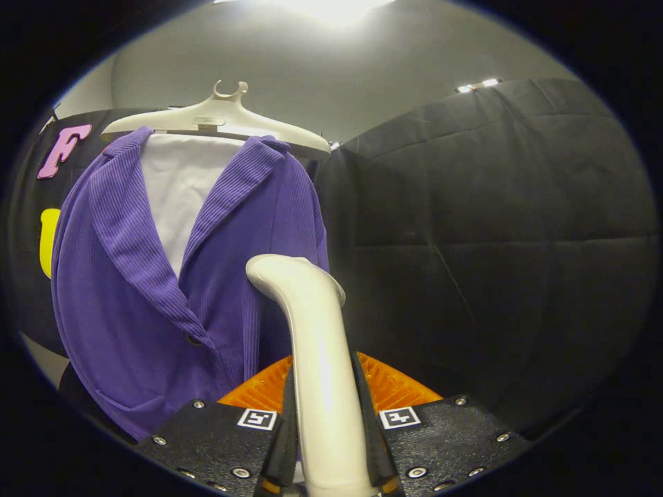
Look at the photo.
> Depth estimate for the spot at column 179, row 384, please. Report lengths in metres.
0.146 m
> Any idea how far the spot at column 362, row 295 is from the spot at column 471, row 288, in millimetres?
348 mm
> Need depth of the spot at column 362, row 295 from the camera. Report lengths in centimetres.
69.9 cm
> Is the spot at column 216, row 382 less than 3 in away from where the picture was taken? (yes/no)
no
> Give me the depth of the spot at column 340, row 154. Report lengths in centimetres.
100.8 cm
